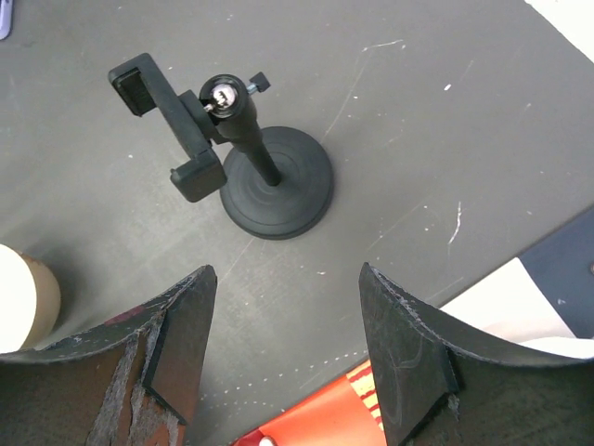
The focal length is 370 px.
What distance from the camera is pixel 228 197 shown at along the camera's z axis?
355mm

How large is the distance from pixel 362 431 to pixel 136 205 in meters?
0.31

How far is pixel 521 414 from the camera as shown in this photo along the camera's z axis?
50 millimetres

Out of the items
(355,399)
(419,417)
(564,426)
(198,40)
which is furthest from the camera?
(198,40)

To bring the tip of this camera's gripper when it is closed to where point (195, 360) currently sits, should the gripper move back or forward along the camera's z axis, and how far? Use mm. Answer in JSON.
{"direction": "back", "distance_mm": 30}

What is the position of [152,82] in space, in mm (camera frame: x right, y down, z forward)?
(-71, -71, 179)

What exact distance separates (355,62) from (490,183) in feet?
0.59

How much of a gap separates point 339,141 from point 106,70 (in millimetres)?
278

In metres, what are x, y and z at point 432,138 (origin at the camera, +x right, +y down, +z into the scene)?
(0.131, -0.084, 0.352)

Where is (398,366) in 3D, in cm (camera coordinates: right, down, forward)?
(2.7, 3.7, 9.4)

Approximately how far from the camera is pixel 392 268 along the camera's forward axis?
0.34m

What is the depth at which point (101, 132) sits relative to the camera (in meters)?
0.40

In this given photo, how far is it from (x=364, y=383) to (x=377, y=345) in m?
0.23

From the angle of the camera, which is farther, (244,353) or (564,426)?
(244,353)

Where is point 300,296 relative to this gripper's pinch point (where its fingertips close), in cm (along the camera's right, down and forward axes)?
(0.7, 4.7, 19.5)

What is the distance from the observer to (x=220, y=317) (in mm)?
351

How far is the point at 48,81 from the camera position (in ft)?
1.36

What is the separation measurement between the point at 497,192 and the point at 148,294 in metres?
0.35

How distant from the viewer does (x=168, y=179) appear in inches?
14.91

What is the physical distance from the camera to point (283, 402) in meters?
0.33

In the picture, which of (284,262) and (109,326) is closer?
(109,326)

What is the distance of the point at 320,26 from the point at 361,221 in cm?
21.4

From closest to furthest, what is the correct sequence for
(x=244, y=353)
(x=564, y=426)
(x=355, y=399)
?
(x=564, y=426), (x=355, y=399), (x=244, y=353)

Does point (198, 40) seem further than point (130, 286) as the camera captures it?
Yes

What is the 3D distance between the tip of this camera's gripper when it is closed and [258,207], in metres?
0.20

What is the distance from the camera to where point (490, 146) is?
0.34 metres

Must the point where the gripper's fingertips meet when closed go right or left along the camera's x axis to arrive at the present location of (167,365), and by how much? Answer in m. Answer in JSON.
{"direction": "left", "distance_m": 0.030}
